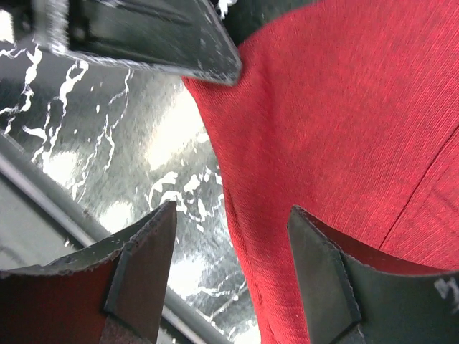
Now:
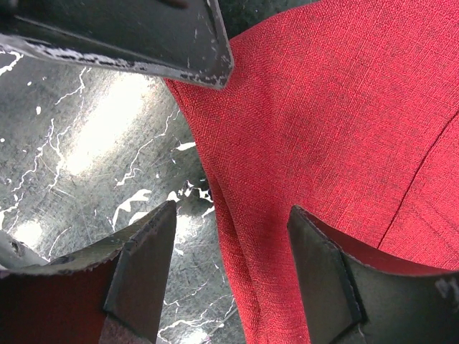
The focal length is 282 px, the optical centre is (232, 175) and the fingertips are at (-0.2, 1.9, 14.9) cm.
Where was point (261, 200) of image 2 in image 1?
[261, 186]
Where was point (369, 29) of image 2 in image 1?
[367, 24]
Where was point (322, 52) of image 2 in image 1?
[320, 49]
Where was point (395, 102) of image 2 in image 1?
[401, 95]
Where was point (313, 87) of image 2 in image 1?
[312, 82]
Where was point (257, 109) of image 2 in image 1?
[258, 103]
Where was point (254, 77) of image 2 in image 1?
[256, 74]
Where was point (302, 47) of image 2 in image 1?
[300, 46]
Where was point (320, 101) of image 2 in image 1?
[319, 96]
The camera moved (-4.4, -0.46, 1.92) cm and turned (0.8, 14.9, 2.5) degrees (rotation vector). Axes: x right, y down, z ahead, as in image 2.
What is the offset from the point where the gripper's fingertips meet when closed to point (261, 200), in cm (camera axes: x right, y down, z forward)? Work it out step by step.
Same point in image 1: (261, 186)
Lens distortion: small
Corrected for the turn = (261, 186) rotated by (-0.8, -14.9, -2.5) degrees = (188, 190)
Disparity in x = 188 - 261 = -73 px
Pixels from centre = 188 - 232 = -44 px
Depth = (focal length · move right - pixels from centre · move ahead) / disparity = (282 · (-4.4) - (-44) · 1.92) / (-73) = (-1240.8 - (-84.48)) / (-73) = -1156.32 / (-73) = 15.8 cm
Right of the camera = (x - centre x) · depth / focal length = (261 - 232) · 15.8 / 282 = 1.6 cm
Down from the camera = (y - centre y) · depth / focal length = (200 - 175) · 15.8 / 282 = 1.4 cm
Offset = (right, down, depth) - fingertips = (1.6, 1.4, 15.8) - (-0.2, 1.9, 14.9) = (1.8, -0.5, 0.9) cm
Between the fingers? maybe
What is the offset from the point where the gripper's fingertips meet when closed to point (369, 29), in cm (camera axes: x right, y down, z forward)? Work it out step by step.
Same point in image 1: (367, 24)
Lens distortion: small
Corrected for the turn = (367, 24) rotated by (-0.8, -14.9, -2.5) degrees = (279, 37)
Disparity in x = 279 - 369 = -90 px
Pixels from centre = 279 - 232 = 47 px
Depth = (focal length · move right - pixels from centre · move ahead) / disparity = (282 · (-4.4) - 47 · 1.92) / (-90) = (-1240.8 - 90.24) / (-90) = -1331.04 / (-90) = 14.8 cm
Right of the camera ≈ 7.3 cm
Down from the camera ≈ -7.8 cm
Offset = (right, down, depth) - fingertips = (7.3, -7.8, 14.8) - (-0.2, 1.9, 14.9) = (7.5, -9.7, -0.1) cm
Between the fingers? no
